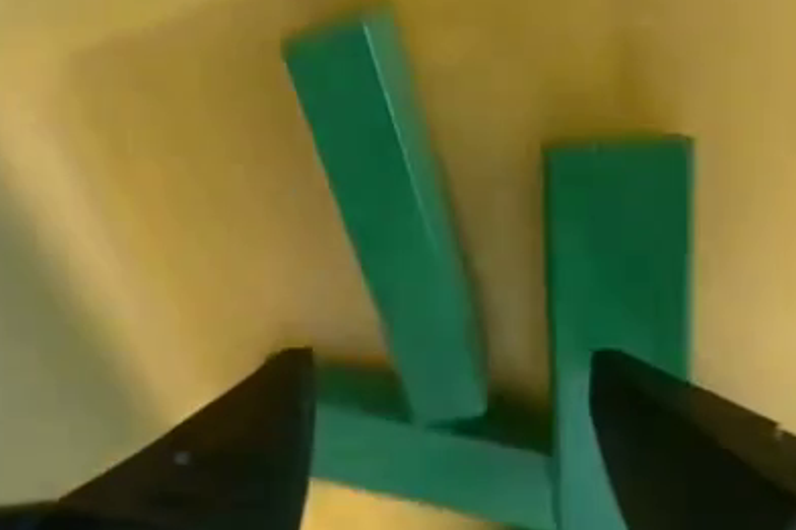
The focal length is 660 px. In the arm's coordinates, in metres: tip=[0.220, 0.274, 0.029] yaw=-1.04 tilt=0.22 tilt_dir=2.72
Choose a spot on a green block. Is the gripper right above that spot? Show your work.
Green block: at (346, 59)
Where the gripper would land: (482, 304)
Offset right in the image ≈ -0.023 m
Offset up in the image ≈ 0.047 m
Image right, in the arm's axes = (cos(yaw), sin(yaw)) = (cos(-1.04), sin(-1.04)) = (0.506, -0.862)
Image up, in the arm's axes = (-sin(yaw), cos(yaw)) = (0.862, 0.506)
Move = offset right · image right + offset up · image up = -0.023 · (0.506, -0.862) + 0.047 · (0.862, 0.506) = (0.029, 0.044) m
New position = tip + move = (0.220, 0.274) + (0.029, 0.044) = (0.249, 0.318) m
Length of the move = √(0.029² + 0.044²) = 0.053 m
Lined up (within 0.02 m)? 0.053 ≥ 0.02, so no
